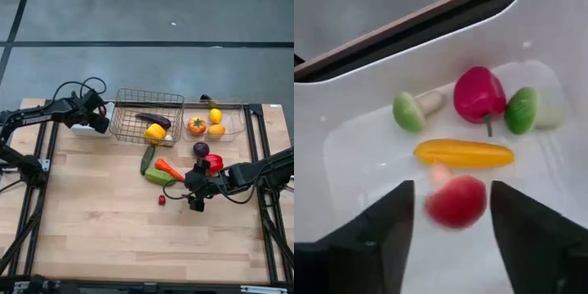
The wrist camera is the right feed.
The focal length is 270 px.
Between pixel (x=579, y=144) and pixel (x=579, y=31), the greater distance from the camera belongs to pixel (x=579, y=144).
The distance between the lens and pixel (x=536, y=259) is 65 millimeters.
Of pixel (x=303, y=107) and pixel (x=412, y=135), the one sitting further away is pixel (x=412, y=135).
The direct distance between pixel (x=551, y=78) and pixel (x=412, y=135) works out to 104 millimeters.
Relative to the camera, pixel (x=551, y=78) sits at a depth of 186 millimeters.
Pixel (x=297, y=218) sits 154 millimeters from the camera.
